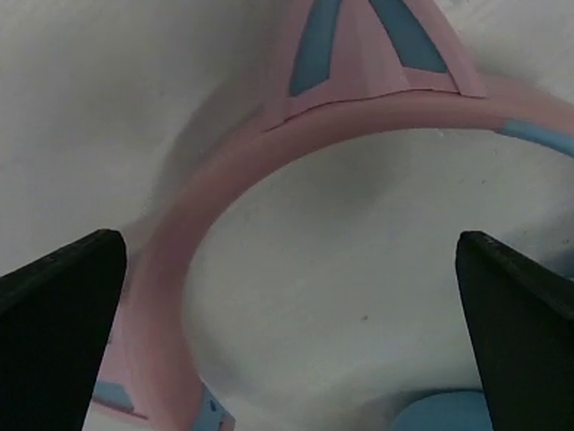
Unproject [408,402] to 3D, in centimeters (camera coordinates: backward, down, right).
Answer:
(-24.4, 7.9, 5.1)

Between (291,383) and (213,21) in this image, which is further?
(291,383)

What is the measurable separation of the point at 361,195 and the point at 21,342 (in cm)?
11.3

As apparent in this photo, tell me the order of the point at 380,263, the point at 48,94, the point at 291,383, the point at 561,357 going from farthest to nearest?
the point at 291,383, the point at 380,263, the point at 48,94, the point at 561,357

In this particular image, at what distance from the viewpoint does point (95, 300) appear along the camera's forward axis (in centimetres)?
13.5

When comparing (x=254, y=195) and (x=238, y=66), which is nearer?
(x=238, y=66)

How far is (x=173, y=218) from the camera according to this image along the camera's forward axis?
0.157 meters

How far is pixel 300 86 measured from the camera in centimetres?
13.6

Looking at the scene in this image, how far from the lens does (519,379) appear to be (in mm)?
106

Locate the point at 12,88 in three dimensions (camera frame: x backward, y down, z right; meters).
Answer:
(-0.163, -0.036, -0.078)

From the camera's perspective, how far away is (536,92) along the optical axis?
0.156m

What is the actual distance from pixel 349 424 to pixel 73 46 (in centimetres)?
18.7

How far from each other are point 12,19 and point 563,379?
0.506ft

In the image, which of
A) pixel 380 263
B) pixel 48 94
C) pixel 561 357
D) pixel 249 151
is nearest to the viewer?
pixel 561 357

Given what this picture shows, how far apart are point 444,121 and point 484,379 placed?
6.0cm

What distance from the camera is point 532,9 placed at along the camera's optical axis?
15.1 centimetres

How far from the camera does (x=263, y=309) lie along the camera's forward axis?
21.2cm

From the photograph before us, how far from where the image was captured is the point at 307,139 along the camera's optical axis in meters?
0.141

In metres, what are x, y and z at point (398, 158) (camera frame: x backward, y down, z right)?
(-0.177, -0.018, 0.035)

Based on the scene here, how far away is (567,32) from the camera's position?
155 millimetres

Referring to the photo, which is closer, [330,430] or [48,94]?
[48,94]

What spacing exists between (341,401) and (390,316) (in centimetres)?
5.0

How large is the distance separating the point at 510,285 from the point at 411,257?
9.1cm
